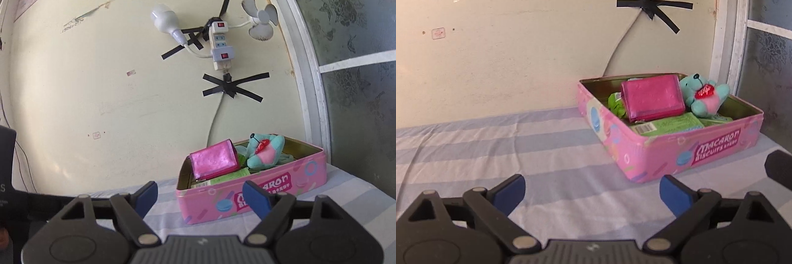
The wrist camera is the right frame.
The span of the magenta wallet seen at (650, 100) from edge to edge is 7.0 cm.
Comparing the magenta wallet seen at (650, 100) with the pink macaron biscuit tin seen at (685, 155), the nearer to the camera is the pink macaron biscuit tin.
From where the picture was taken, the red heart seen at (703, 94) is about 37.4 cm away.
